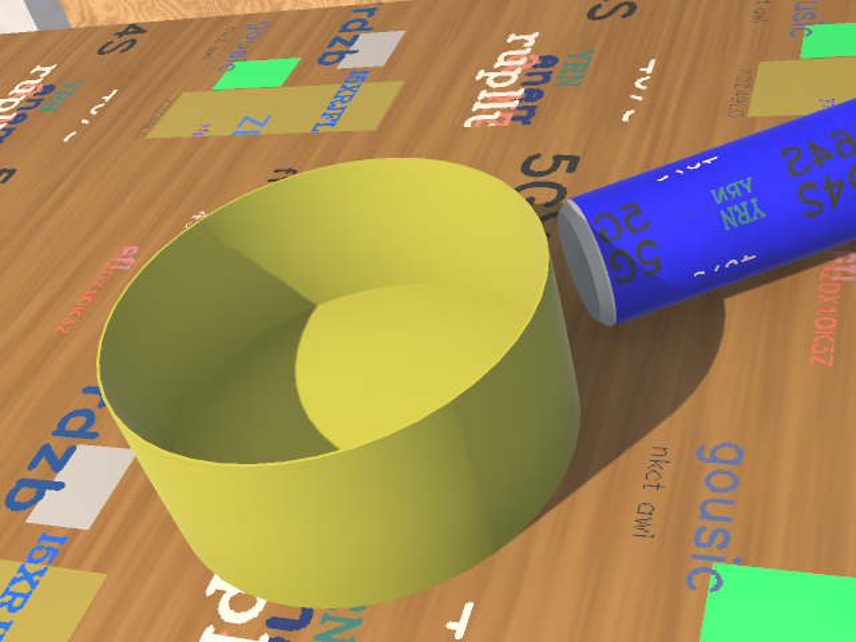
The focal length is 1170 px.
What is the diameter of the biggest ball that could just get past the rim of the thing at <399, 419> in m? 0.162
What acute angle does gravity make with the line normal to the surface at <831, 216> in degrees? 83
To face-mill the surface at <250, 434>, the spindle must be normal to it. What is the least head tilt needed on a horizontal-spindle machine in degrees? 90
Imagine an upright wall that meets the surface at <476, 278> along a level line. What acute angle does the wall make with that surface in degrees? 1
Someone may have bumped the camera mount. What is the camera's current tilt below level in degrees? 39
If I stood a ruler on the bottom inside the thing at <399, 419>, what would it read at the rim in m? 0.064
